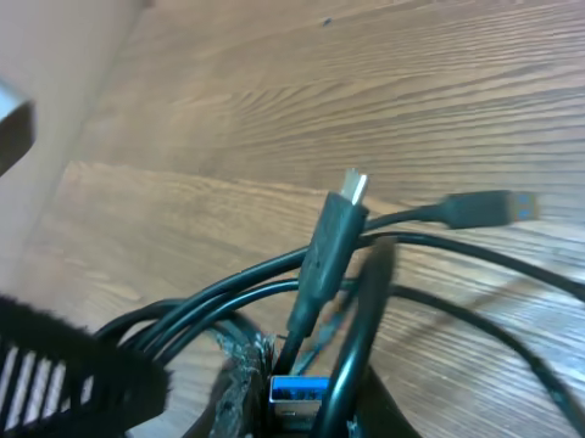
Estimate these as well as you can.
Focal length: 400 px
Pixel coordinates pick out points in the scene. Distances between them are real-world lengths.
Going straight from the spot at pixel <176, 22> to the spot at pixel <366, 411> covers 838 millimeters.
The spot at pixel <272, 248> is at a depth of 387 millimeters.
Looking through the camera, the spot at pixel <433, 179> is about 306 millimeters away.
